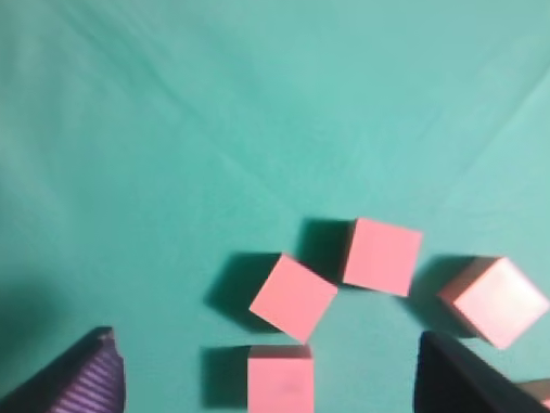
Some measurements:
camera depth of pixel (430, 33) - 27.1 centimeters
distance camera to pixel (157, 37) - 27.5 centimeters
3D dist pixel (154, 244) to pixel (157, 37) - 10.7 centimeters
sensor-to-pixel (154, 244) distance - 27.2 centimeters
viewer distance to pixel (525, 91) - 26.9 centimeters
